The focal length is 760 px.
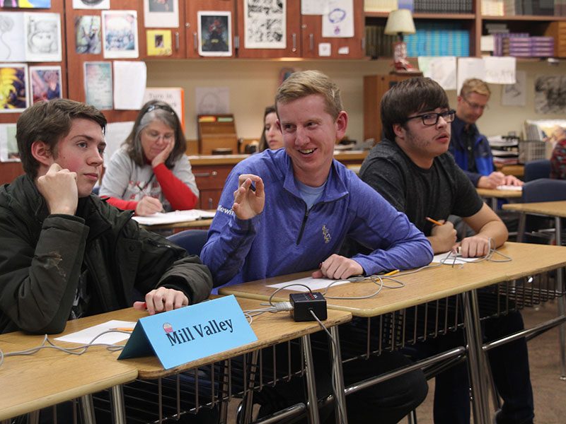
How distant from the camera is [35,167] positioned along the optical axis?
1788 millimetres

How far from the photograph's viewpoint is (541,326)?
2.50 metres

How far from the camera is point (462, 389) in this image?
2.42 metres

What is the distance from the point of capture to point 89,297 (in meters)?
1.87

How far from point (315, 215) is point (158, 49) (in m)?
3.66

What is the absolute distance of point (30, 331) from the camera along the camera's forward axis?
5.12 feet

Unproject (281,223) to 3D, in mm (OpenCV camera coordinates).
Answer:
(-3, 33, 2170)

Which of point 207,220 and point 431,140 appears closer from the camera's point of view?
point 431,140

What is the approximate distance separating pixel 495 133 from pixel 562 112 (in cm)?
74

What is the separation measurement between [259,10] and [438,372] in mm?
4047

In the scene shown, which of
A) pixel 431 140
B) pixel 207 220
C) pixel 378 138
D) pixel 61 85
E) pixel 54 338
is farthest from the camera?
pixel 378 138

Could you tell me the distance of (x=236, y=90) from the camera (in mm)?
6222

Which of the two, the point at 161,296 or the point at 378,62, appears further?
the point at 378,62

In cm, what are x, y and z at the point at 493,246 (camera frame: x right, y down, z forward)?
(70, 12, 252)

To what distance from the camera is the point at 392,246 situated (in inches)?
91.2

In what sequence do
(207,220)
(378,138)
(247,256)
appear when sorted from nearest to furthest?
1. (247,256)
2. (207,220)
3. (378,138)

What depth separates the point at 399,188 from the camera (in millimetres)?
2556

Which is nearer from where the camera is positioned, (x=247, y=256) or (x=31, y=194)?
(x=31, y=194)

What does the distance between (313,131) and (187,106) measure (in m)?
4.08

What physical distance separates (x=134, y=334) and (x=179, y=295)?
1.19ft

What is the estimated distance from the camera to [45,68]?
526 cm

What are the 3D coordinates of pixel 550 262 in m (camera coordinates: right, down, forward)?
(0.79, 0.15, 2.27)

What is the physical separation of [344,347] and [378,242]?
1.38ft
